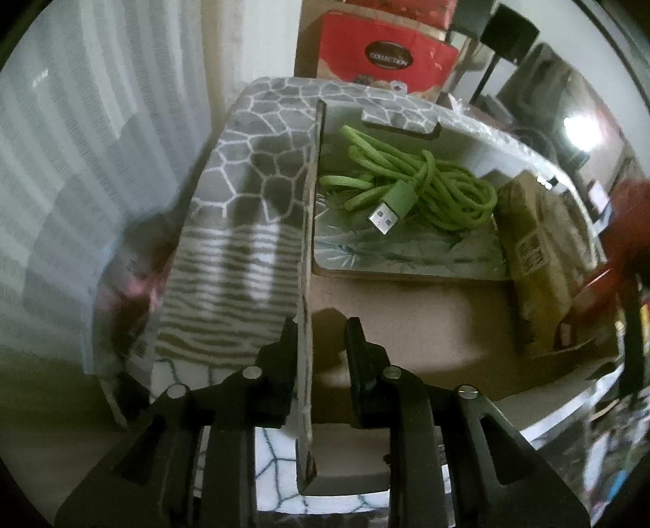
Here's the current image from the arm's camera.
- Please tell me the depth of the point at column 319, row 421 as seen from the camera. Report lengths in millimetres.
- 105mm
- Between the point at column 508, row 312 and the brown packet at column 540, row 259, which is further from where the shot was taken?
- the point at column 508, row 312
- distance from the brown packet at column 540, row 259 to the point at column 336, row 197 in millimetres?
- 156mm
- The point at column 514, row 329 is further than the point at column 167, row 303 by how much in millimetres?
- 25mm
- What distance is the point at column 458, row 238 from the camera at in millimetres?
- 161mm
- If you stretched a string from the point at column 514, row 329 straight to the point at column 319, row 421, how long would it be in millimetres?
- 158mm
- Farther one, the point at column 336, row 197 or the point at column 365, row 444?
- the point at column 336, row 197
- Work out how far the point at column 508, row 312 is from the point at column 365, row 444. Report lengths in millimetres.
- 141mm
